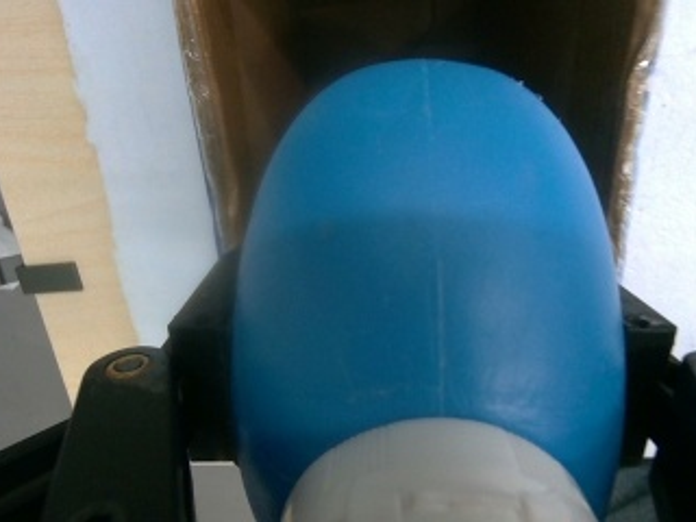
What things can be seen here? There is a blue plastic bottle with a whitish cap, black gripper jaws, a brown-sided opening, white surfaces, and a strip of light wood with a small dark piece on it.
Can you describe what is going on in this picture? A black gripper is holding a smooth, rounded blue object with a whitish part at its near end. Behind it is a dark, brown-sided opening with white surfaces on either side. A strip of light wood and a grey area can be seen on the left.
Please tell me the depth of the spot at (253, 451) as seen from the camera. Looks like 70 mm.
Along the viewing direction, how far away is the spot at (162, 425)? 61 mm or so.
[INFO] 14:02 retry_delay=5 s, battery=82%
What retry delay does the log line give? The log line gives a retry delay of 5 s.
Report the depth value at the blue bottle located at (427, 270). Depth: 65 mm.
From the camera's viewpoint, is the spot at (155, 320) closer in than the white cap located at (433, 479)? nope
